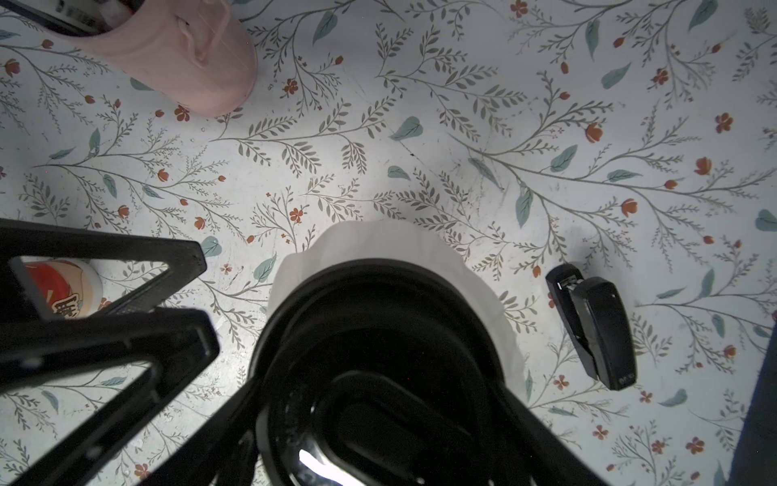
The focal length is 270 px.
Image vertical correction to aim the fingers at the pink pen holder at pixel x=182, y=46:
up
the pink pen holder side relative to gripper (left/right):
left
the pink pen holder approach depth from the fingertips:
15.0 centimetres
the black stapler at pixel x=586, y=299 forward distance from tips along the approach axis:
11.7 centimetres
required lateral move for the black stapler:
right
